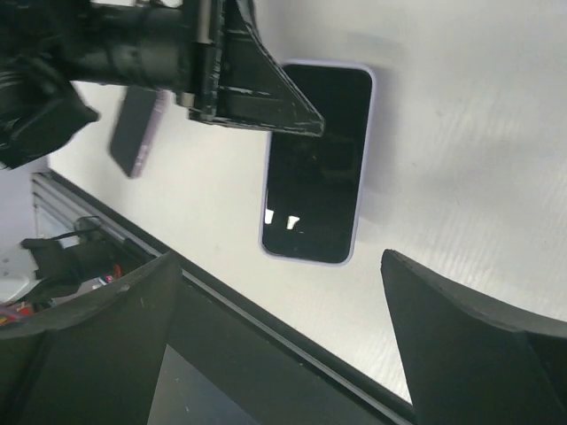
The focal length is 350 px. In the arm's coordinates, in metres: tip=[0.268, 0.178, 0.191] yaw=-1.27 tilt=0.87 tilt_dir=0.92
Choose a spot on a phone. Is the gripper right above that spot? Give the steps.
Phone: at (314, 173)
Spot straight below the gripper: (402, 201)
Error right in the picture ≈ -0.046 m
Error up in the picture ≈ 0.027 m
Picture right, in the arm's axes = (cos(yaw), sin(yaw)) = (cos(-1.27), sin(-1.27)) = (0.296, -0.955)
Picture up, in the arm's axes = (-sin(yaw), cos(yaw)) = (0.955, 0.296)
Move = error right * picture right + error up * picture up = -0.046 * (0.296, -0.955) + 0.027 * (0.955, 0.296) = (0.012, 0.052) m
New position = tip + move = (0.268, 0.178) + (0.012, 0.052) = (0.280, 0.230) m
Distance to move = sqrt(0.012^2 + 0.052^2) = 0.053 m
Lined up (within 0.02 m)? 0.053 >= 0.02, so no
